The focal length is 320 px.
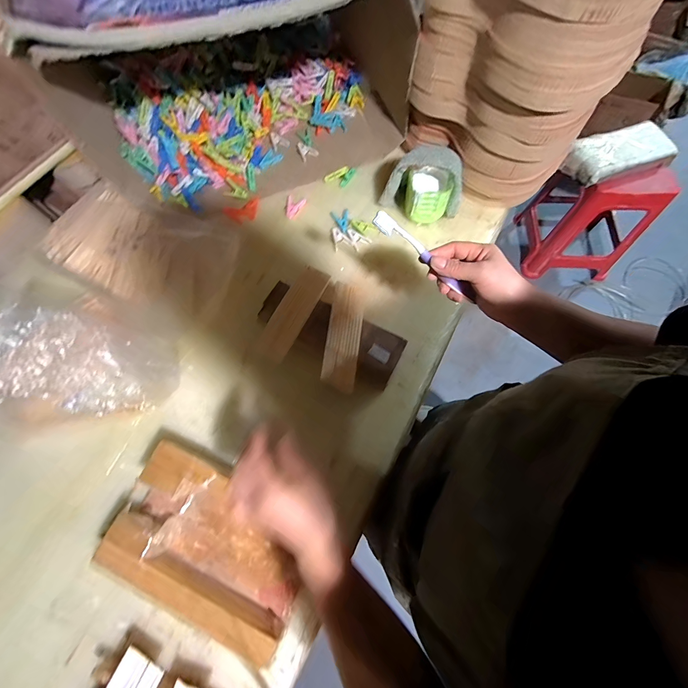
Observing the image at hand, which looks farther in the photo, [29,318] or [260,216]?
[260,216]

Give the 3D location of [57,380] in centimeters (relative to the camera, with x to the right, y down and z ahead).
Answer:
(-43.3, 5.5, 48.9)

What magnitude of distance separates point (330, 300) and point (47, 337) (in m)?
0.424

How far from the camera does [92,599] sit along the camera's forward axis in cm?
46.6

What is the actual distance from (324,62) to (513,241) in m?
1.148

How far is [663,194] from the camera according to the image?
108.0 centimetres

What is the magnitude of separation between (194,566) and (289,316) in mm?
387

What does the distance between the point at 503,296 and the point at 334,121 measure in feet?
2.126

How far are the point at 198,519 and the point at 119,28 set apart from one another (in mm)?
693

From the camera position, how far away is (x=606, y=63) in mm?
434

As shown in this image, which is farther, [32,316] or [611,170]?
[611,170]

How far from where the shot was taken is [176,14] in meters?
0.456

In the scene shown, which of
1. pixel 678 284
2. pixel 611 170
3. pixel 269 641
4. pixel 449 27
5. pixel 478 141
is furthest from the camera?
pixel 678 284

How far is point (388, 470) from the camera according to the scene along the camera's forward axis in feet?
1.692

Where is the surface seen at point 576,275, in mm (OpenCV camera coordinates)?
(1066, -314, 1486)

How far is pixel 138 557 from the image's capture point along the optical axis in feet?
1.415

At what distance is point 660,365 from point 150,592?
58.1 cm

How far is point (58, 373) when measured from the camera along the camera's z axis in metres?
0.491

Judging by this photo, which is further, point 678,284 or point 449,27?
point 678,284

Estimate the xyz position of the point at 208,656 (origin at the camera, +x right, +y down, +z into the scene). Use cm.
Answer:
(-18.6, 42.7, 44.3)

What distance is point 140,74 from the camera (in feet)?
2.171

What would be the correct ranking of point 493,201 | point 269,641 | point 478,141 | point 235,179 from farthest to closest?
point 235,179 > point 493,201 > point 478,141 > point 269,641

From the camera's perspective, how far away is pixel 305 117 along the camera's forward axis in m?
0.795
